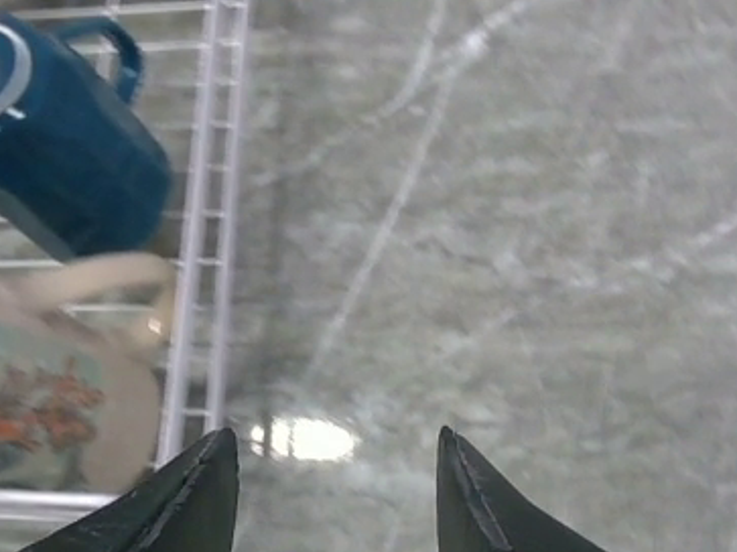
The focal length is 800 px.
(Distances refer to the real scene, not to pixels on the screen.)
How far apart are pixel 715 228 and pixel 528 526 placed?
377 millimetres

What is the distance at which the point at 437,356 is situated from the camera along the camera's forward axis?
0.42 metres

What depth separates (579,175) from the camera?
451 mm

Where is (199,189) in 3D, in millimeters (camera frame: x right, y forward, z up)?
(-76, 365, 38)

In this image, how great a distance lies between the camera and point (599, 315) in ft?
1.38

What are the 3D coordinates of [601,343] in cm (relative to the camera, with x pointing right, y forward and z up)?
(12.2, 41.6, -3.6)

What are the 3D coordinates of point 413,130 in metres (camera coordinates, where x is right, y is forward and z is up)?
(0.026, 0.475, 0.083)

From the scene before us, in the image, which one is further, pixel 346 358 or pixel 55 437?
pixel 346 358

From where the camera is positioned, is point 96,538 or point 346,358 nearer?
point 96,538

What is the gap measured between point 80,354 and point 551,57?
0.32m

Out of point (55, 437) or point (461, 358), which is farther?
point (461, 358)

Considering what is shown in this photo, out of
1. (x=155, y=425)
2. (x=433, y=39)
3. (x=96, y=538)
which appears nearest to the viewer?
(x=96, y=538)

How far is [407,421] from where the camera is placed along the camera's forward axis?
41.5cm

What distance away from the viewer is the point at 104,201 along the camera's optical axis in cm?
38.6

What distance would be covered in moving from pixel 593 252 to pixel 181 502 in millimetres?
361

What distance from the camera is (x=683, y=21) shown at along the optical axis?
0.48 metres

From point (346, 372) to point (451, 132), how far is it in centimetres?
15.3

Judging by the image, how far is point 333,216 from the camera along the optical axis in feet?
1.52

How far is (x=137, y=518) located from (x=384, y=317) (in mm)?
341

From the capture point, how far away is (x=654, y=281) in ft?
1.39

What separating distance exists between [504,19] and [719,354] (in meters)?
0.23

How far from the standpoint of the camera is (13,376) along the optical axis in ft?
0.90

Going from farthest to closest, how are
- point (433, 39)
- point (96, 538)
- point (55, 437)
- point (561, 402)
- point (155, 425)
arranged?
point (433, 39)
point (561, 402)
point (155, 425)
point (55, 437)
point (96, 538)
